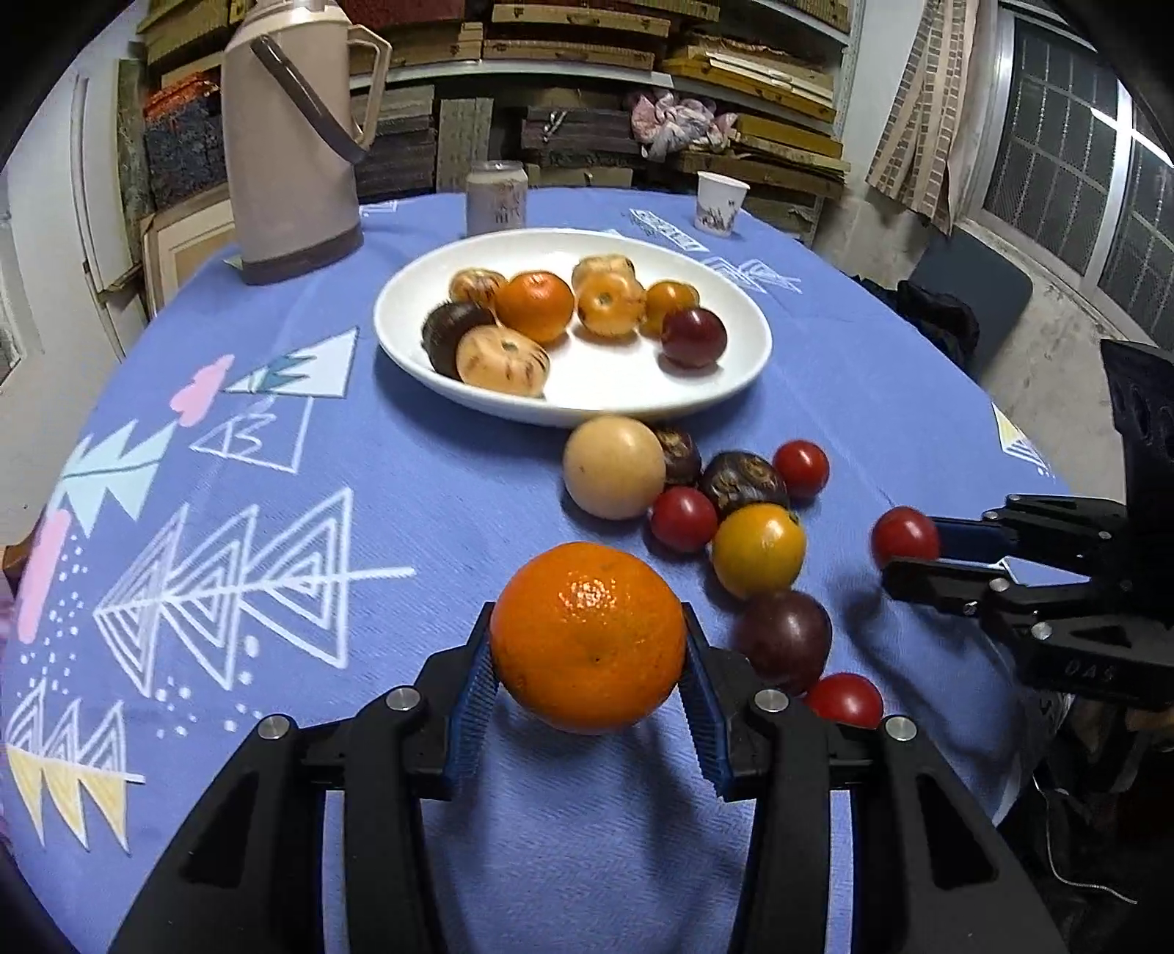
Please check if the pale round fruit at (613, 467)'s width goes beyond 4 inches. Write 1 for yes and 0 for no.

0

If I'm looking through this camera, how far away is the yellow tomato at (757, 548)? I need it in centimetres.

roughly 15.6 centimetres

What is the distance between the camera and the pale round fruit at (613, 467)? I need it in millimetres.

roughly 171 millimetres

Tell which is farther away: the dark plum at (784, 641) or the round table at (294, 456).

the round table

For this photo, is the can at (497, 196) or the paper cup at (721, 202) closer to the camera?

the can

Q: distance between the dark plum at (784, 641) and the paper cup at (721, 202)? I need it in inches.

roughly 22.9 inches

